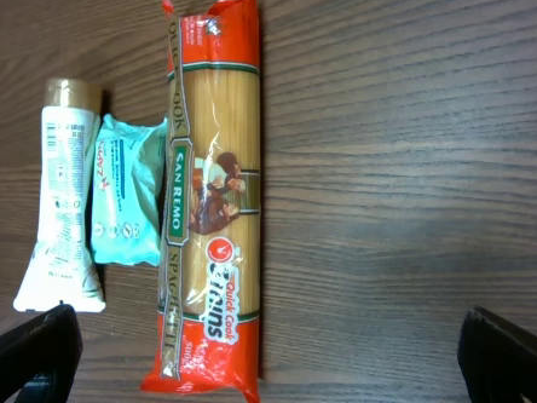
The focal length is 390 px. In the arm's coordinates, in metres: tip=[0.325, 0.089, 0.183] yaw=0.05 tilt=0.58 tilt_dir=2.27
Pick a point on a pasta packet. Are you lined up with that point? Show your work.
Pasta packet: at (211, 251)
Going straight down, the gripper lands at: (372, 239)
Error right in the picture ≈ -0.108 m
Error up in the picture ≈ -0.010 m
Picture right, in the arm's axes = (cos(yaw), sin(yaw)) = (cos(0.05), sin(0.05)) = (0.999, 0.050)
Picture up, in the arm's axes = (-sin(yaw), cos(yaw)) = (-0.050, 0.999)
Move = error right × picture right + error up × picture up = -0.108 × (0.999, 0.050) + (-0.010) × (-0.050, 0.999) = (-0.107, -0.015) m
Target = tip + move = (0.325, 0.089) + (-0.107, -0.015) = (0.218, 0.074) m
Length of the move = √((-0.107)² + (-0.015)²) = 0.108 m
Lined up (within 0.02 m)? 0.108 ≥ 0.02, so no
